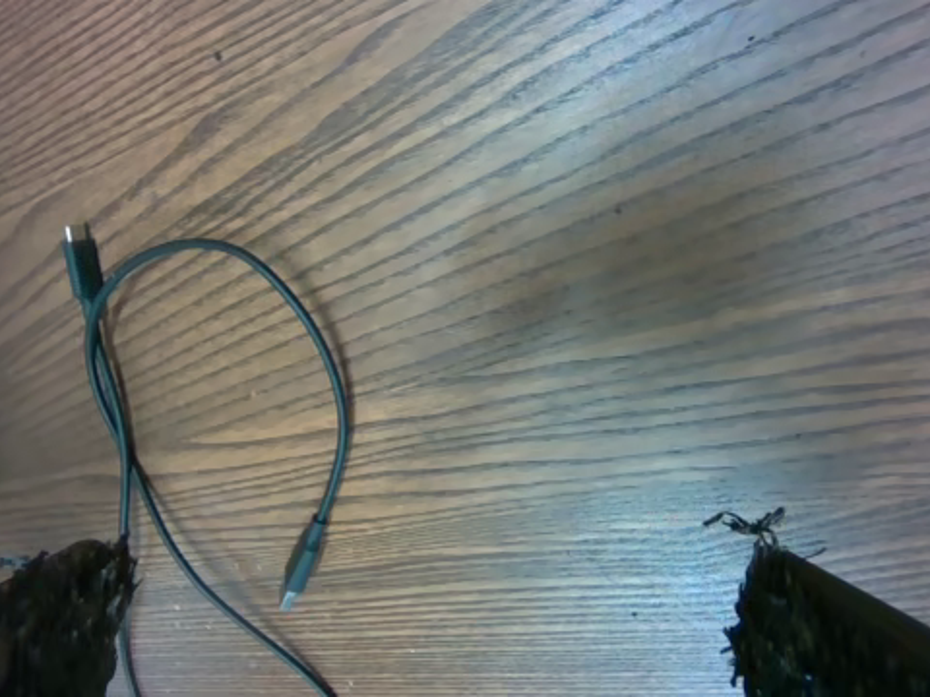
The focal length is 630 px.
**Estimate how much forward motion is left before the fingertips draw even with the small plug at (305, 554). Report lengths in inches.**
5.2

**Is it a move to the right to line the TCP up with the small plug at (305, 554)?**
no

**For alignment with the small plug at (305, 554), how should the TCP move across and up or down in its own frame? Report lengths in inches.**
left by 2.3, down by 4.7

